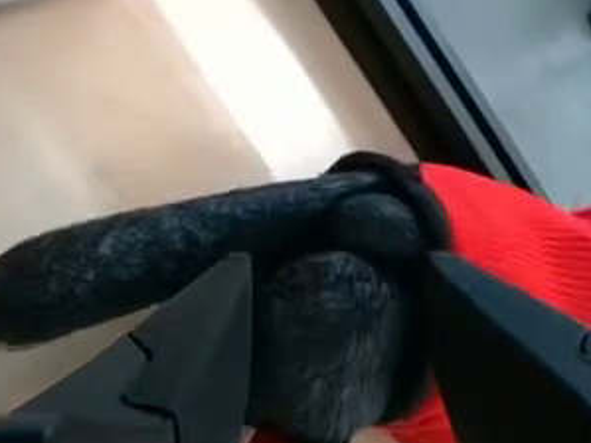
From the lens, the spot at (360, 194) is about 113 millimetres away.
Comparing how far the spot at (335, 265) and the spot at (590, 95) are from the camera, the farther is the spot at (590, 95).
The segment joining the spot at (190, 0) and the spot at (97, 26) has a length of 30 millimetres.
